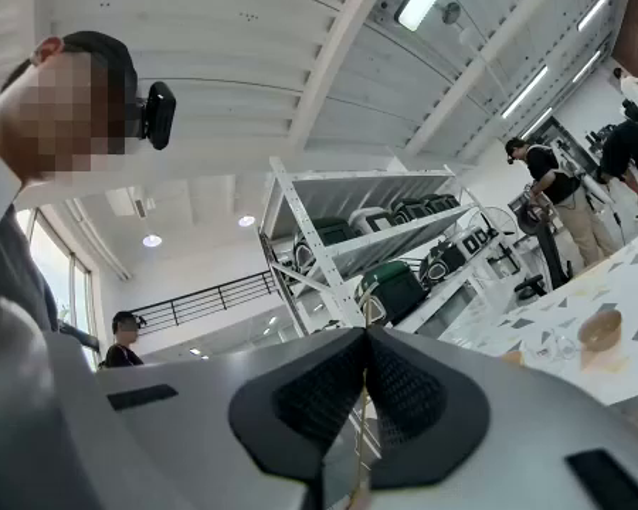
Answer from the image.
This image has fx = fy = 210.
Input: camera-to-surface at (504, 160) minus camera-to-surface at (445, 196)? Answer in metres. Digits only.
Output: 2.11
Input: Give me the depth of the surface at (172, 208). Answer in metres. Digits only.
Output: 4.15
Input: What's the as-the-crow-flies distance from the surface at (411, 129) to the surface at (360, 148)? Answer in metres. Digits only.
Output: 1.00
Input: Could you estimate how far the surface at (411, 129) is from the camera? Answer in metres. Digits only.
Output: 2.64
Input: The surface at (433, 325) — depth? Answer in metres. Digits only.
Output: 3.99
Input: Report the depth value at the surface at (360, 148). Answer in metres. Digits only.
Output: 2.46
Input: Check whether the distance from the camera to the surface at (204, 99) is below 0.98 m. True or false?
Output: false
